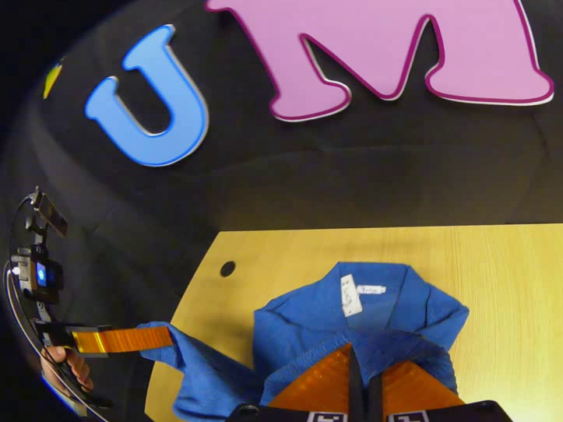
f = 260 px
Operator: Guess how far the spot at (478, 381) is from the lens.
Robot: ~18.8 centimetres
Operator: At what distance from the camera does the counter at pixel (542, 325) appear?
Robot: ~18.1 centimetres
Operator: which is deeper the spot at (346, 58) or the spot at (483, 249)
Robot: The spot at (483, 249)
